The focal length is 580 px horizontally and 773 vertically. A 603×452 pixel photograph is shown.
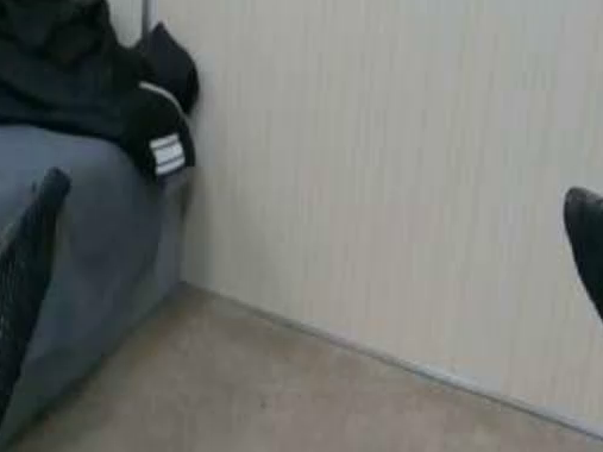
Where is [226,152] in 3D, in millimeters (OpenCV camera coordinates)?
(-146, -105, 1123)

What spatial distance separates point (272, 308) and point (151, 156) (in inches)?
13.43

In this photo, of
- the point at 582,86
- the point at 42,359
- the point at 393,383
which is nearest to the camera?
the point at 42,359

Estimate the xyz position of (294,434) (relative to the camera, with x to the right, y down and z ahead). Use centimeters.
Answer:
(-1.2, 23.6, 88.4)

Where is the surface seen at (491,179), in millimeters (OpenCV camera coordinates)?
(307, -57, 959)

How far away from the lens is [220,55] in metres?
1.09

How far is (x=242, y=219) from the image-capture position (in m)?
1.14

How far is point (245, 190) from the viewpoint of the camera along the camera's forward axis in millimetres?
1123

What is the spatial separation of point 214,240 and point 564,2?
27.20 inches

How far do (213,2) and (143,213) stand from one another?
0.33 meters

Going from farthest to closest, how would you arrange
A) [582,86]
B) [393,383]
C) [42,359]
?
[393,383]
[582,86]
[42,359]

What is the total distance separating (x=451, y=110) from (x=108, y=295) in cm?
58.7

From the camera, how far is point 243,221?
113.9 centimetres

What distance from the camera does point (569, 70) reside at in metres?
0.89

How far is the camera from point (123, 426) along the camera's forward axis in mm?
855

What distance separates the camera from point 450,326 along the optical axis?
1027mm

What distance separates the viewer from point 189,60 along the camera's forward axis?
108.8 cm

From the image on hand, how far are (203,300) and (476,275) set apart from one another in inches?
20.80

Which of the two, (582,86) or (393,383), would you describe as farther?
(393,383)

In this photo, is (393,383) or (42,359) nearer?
(42,359)

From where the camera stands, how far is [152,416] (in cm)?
87.8

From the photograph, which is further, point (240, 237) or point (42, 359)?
point (240, 237)

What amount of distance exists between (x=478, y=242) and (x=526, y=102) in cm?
18.4
